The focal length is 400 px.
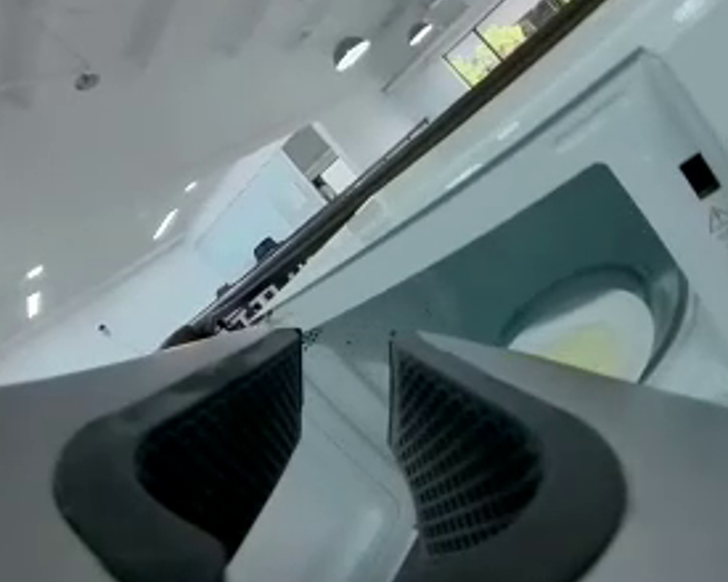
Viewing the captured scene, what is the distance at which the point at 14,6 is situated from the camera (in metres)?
1.94

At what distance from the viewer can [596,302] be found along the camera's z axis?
1.231 feet

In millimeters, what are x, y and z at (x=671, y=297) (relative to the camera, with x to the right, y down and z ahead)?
(251, 23, 301)

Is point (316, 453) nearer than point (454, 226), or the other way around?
point (454, 226)

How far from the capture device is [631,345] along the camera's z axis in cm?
31.2

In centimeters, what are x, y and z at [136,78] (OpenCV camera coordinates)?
(-277.3, -236.1, 386.5)

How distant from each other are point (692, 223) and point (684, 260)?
0.02 metres

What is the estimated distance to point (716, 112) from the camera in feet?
0.38

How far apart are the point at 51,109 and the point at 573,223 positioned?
189.67 inches

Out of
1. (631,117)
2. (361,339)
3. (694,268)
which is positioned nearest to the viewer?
(631,117)

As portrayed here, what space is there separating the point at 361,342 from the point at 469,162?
0.811 ft

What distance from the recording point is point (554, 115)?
0.17 m

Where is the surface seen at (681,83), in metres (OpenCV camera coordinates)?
(0.127, -0.069, 0.119)

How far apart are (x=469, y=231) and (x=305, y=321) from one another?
173mm

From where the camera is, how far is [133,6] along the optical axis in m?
2.90

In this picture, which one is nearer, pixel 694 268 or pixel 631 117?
pixel 631 117

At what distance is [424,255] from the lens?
24.6cm

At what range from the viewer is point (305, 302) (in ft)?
1.08

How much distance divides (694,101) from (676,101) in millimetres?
11

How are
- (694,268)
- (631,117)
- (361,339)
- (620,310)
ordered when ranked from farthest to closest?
1. (361,339)
2. (620,310)
3. (694,268)
4. (631,117)

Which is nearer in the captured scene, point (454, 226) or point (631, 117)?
point (631, 117)

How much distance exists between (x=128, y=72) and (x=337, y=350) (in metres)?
4.99

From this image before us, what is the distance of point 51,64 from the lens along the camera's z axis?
279.2 cm
